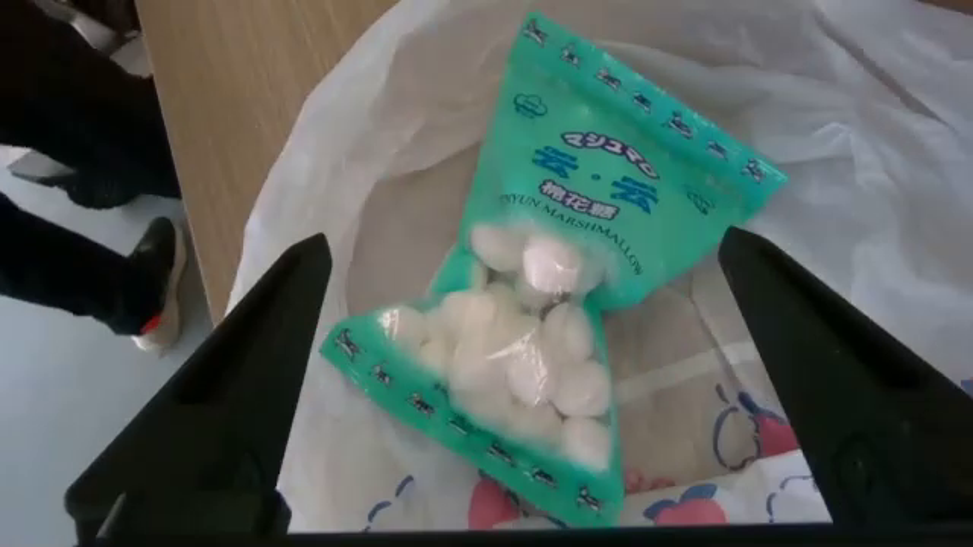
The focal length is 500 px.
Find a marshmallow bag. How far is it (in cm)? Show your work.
Pixel: (616, 183)
Edges: (457, 451), (676, 101)
Span in pixels = sqrt((676 - 457)**2 + (451 - 101)**2) = 413 px
Real span ~ 16.9 cm
Distance = focal length * real span / span in pixels = 500 * 16.9 / 413 = 20.5 cm
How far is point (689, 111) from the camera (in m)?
0.20
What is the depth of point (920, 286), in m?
0.16
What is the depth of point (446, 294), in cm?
21.9
